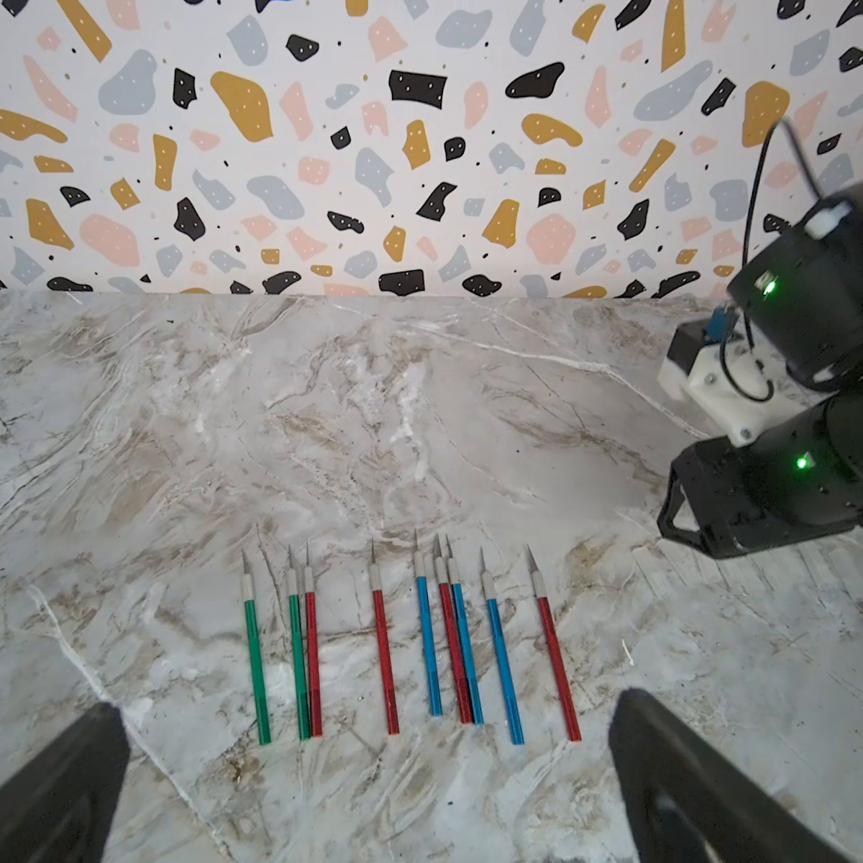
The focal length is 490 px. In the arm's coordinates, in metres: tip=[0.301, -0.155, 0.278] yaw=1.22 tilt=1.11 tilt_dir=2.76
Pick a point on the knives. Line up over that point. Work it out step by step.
Knives: pixel (384, 656)
Going straight down, the gripper lands at: (335, 801)
Offset right in the image ≈ 0.034 m
Offset up in the image ≈ 0.083 m
Image right, in the arm's axes = (cos(yaw), sin(yaw)) = (cos(1.22), sin(1.22)) = (0.344, 0.939)
Image up, in the arm's axes = (-sin(yaw), cos(yaw)) = (-0.939, 0.344)
Move = offset right × image right + offset up × image up = 0.034 × (0.344, 0.939) + 0.083 × (-0.939, 0.344) = (-0.066, 0.060) m
Goal = tip + move = (0.301, -0.155) + (-0.066, 0.060) = (0.235, -0.095) m
Length of the move = √((-0.066)² + 0.060²) = 0.089 m
Already lined up (within 0.02 m)? 0.089 ≥ 0.02, so no
